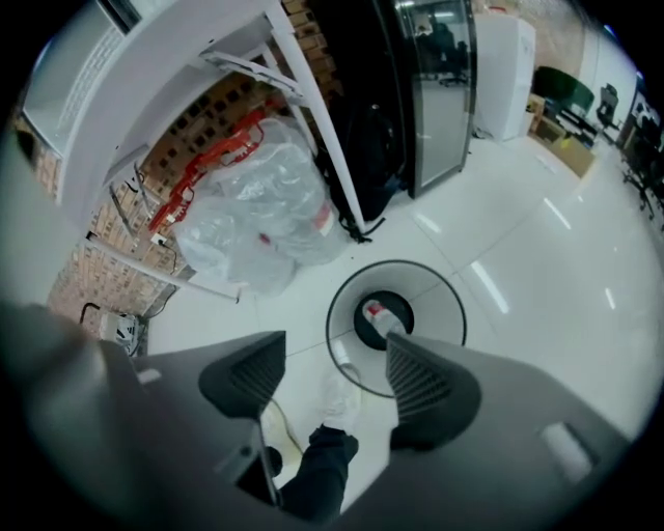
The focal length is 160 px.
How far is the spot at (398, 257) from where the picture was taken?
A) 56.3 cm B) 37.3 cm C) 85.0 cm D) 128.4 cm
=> A) 56.3 cm
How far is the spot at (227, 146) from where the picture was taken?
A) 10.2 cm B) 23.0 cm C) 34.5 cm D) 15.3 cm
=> B) 23.0 cm
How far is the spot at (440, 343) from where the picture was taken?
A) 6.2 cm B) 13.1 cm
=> A) 6.2 cm
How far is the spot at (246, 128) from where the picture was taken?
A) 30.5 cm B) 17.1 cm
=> A) 30.5 cm
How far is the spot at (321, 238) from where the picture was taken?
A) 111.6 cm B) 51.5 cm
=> B) 51.5 cm
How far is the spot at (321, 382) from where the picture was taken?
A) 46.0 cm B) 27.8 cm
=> A) 46.0 cm
